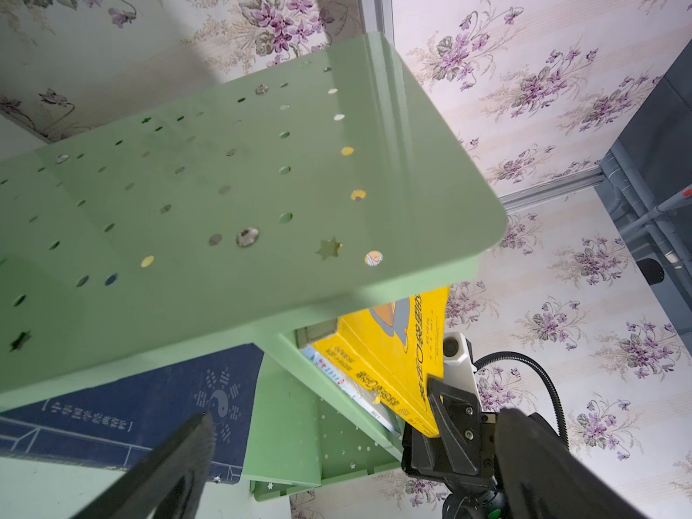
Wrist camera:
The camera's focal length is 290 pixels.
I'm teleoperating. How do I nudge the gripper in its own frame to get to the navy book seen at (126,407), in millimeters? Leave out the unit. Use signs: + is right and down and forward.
-132, 61, 55
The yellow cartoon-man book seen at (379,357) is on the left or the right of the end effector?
right
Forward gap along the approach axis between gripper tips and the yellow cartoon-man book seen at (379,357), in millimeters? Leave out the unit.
62
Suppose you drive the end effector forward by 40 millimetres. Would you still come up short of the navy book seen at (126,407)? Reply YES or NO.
YES.
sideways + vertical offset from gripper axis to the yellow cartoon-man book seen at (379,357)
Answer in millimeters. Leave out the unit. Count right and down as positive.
14, 33
